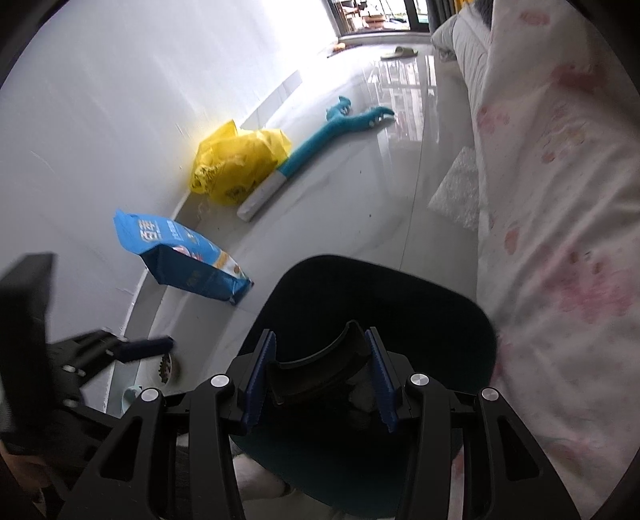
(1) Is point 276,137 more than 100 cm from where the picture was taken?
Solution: no
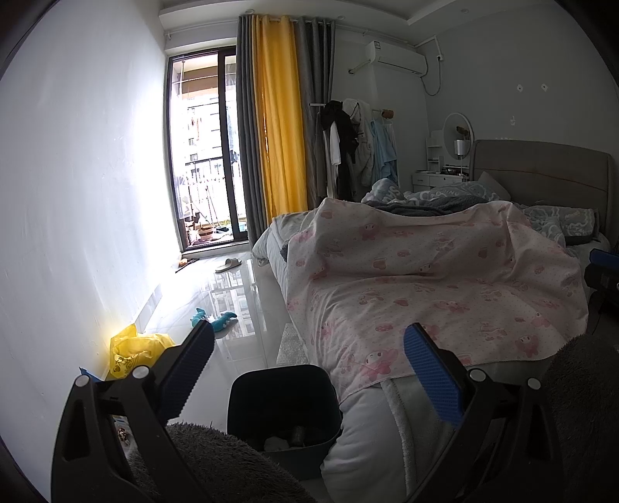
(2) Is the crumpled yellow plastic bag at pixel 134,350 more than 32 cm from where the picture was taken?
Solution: yes
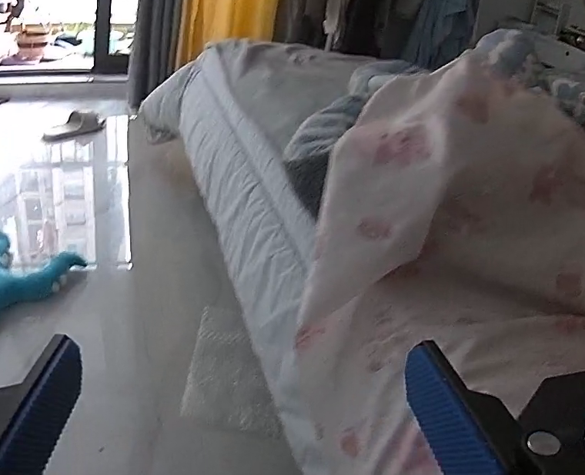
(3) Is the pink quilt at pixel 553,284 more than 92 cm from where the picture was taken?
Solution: no
